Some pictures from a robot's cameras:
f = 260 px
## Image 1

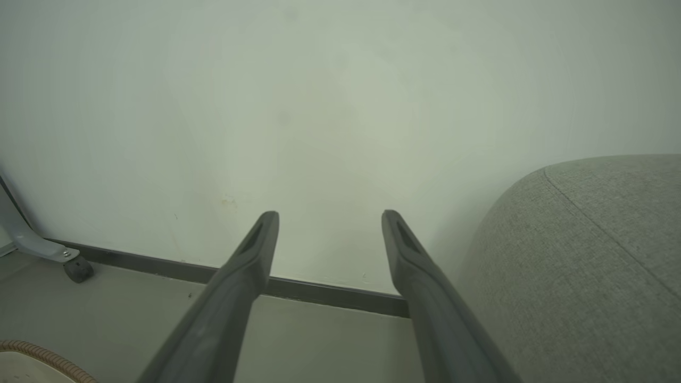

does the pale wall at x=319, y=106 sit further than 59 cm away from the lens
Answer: No
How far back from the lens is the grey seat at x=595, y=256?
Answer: 14.0 cm
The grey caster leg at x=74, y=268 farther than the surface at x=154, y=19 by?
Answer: 23.1 cm
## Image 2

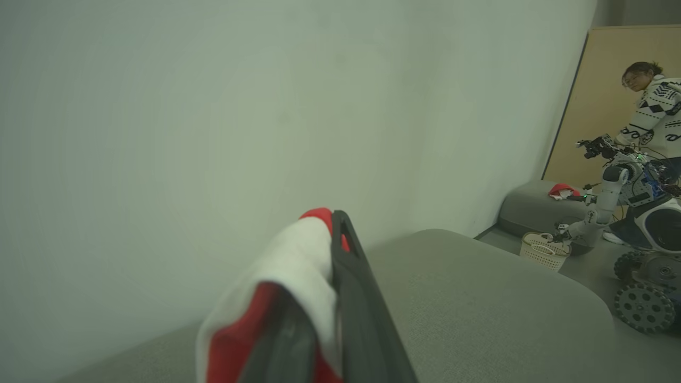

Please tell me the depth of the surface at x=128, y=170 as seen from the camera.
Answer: 31.1 cm
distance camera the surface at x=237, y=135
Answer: 37.6 cm
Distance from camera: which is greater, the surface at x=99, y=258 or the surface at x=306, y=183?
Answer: The surface at x=306, y=183
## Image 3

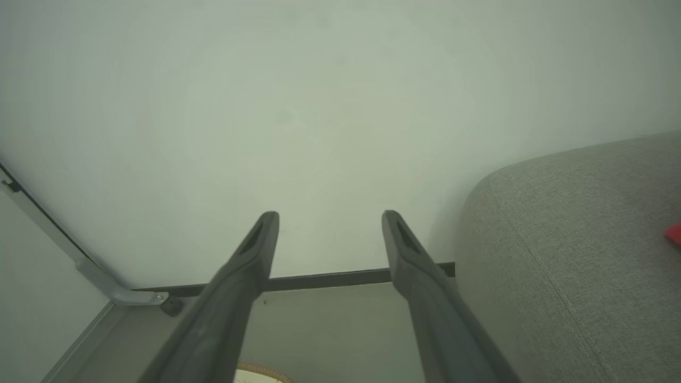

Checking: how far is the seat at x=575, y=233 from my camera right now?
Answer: 25.1 cm
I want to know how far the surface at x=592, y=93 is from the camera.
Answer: 37.2 cm
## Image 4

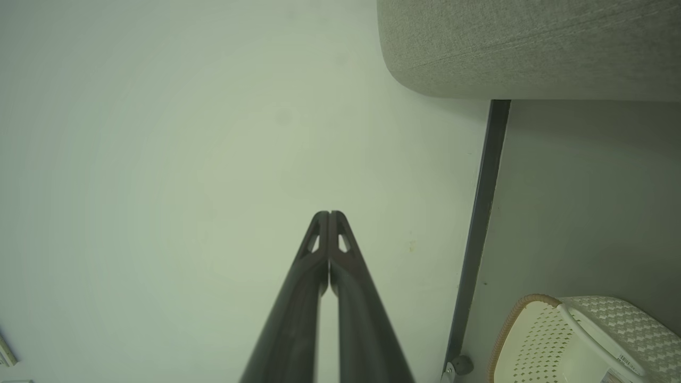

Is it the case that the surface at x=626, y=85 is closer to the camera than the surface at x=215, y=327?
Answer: Yes
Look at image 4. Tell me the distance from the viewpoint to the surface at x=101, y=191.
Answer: 51.1 cm
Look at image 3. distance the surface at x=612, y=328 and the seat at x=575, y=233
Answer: 9.8 cm
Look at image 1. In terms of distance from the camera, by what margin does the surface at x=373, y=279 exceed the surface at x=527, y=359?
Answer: 30.3 cm
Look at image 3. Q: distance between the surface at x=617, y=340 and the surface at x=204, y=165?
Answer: 62.9 cm
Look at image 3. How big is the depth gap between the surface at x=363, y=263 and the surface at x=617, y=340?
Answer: 47.6 cm
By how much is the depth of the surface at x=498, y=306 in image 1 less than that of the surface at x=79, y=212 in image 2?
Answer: 8.9 cm
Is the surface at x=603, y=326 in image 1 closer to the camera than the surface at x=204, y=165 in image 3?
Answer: Yes
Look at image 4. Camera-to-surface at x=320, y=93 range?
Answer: 51.1 cm
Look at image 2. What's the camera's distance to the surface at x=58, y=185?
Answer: 27.5 cm
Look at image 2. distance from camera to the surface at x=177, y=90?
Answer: 31.3 cm
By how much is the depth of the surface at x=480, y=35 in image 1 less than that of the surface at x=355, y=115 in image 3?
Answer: 17.9 cm
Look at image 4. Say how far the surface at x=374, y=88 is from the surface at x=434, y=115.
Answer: 14.6 cm
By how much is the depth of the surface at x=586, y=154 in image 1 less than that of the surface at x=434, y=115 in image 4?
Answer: 28.0 cm
